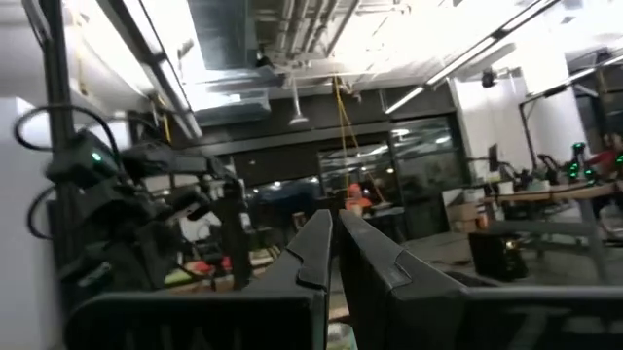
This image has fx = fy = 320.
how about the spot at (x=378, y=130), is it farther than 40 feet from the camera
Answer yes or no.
No
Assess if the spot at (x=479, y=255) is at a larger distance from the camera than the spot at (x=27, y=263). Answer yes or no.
Yes
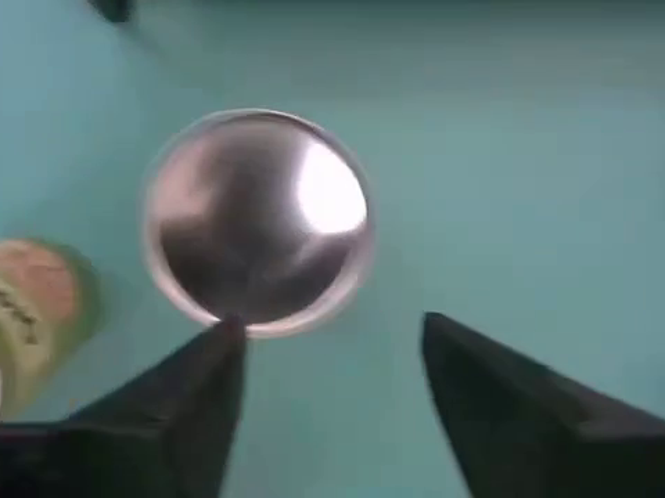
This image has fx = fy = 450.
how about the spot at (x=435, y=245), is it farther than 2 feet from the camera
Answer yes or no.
No
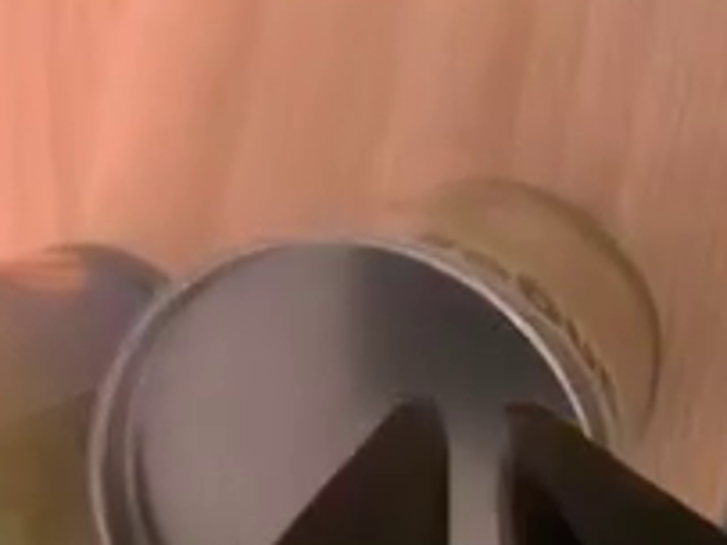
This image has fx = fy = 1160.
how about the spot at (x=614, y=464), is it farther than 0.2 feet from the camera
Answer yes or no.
Yes
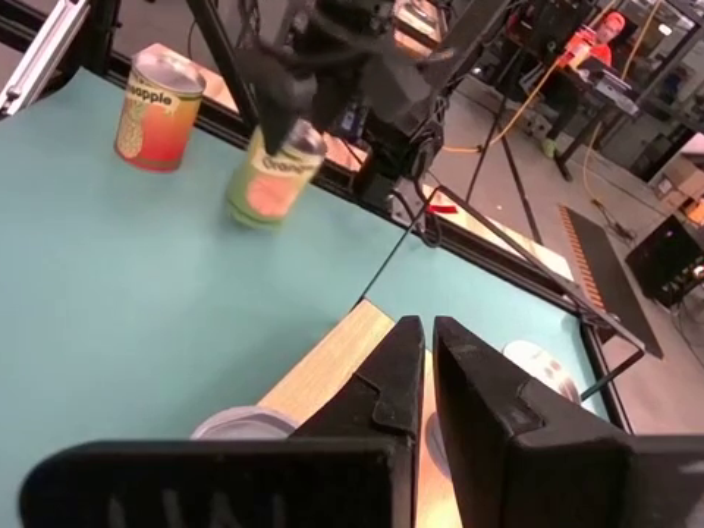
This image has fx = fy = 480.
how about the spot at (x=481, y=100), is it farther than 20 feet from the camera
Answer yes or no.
No
